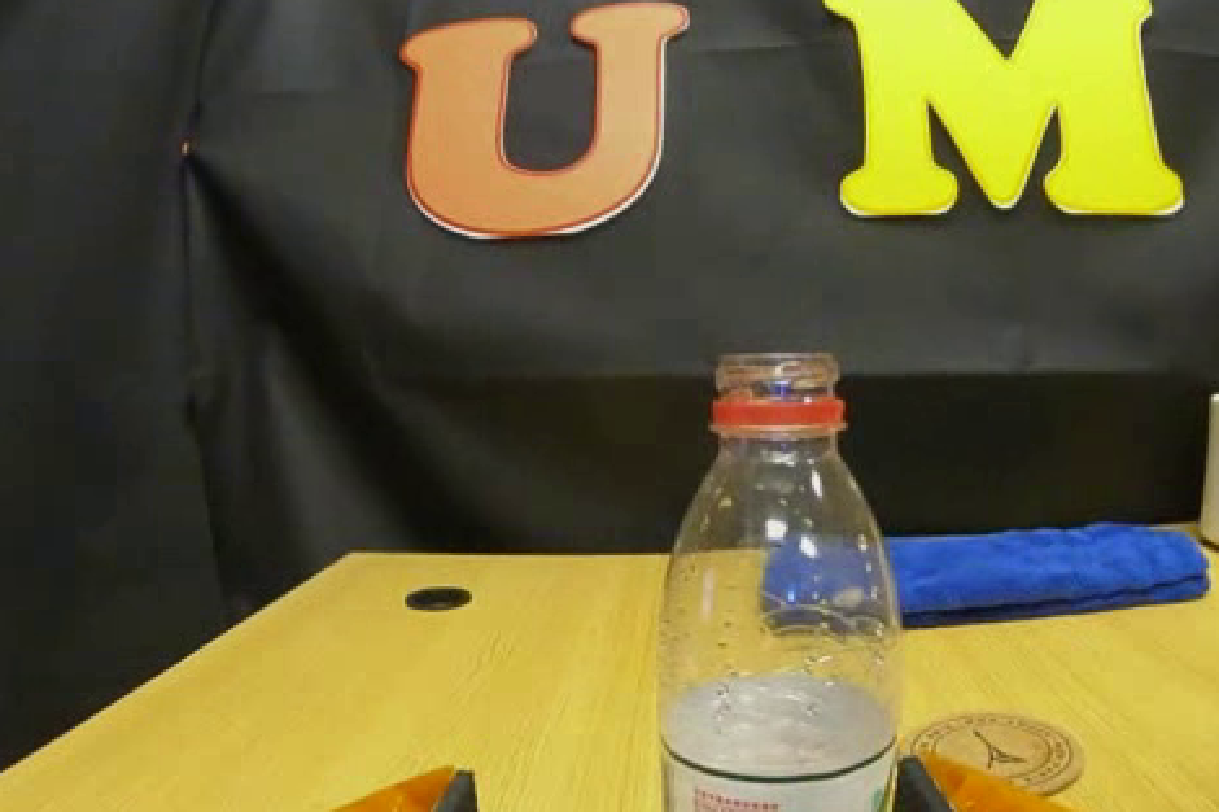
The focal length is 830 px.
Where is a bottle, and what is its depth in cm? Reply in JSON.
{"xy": [784, 665], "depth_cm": 15.9}
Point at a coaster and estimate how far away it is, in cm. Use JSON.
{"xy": [1002, 743], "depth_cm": 34.4}
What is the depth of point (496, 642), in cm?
52.6
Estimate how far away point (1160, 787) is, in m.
0.28
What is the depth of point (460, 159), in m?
0.75
